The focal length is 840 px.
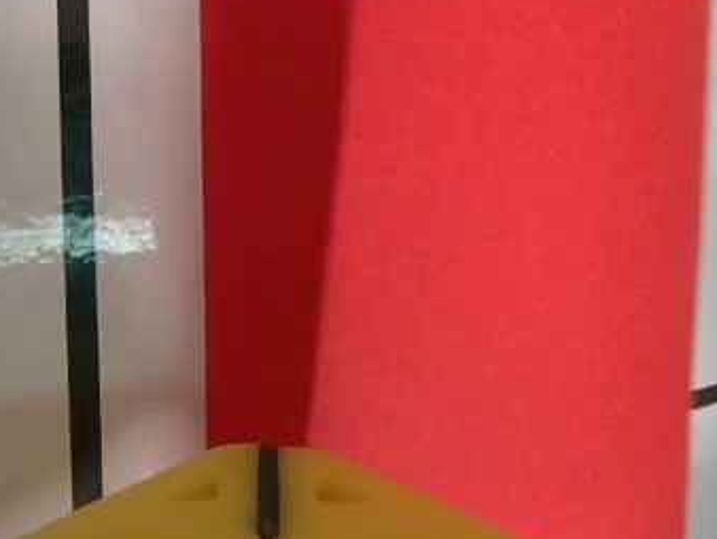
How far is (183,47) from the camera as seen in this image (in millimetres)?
104

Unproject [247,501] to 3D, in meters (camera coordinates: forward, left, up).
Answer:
(0.079, 0.010, -0.021)

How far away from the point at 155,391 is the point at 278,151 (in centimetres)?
3.6

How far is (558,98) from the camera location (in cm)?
12.7

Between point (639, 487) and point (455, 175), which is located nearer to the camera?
point (455, 175)

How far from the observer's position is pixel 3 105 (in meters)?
0.091

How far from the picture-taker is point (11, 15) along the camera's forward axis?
9.0 centimetres

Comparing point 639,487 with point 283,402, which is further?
point 639,487

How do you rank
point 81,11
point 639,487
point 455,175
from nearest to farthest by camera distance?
point 81,11
point 455,175
point 639,487

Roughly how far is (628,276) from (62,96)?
9.5cm

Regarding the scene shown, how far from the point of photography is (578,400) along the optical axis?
138mm

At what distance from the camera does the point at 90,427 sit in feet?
0.334

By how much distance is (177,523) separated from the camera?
0.074 meters

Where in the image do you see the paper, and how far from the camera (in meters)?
(516,245), 0.125 meters

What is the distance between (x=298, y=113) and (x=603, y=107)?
0.165 ft

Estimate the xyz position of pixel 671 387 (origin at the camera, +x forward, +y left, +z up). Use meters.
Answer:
(0.156, -0.054, -0.020)

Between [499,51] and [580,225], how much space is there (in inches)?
1.23

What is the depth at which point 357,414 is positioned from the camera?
113 millimetres
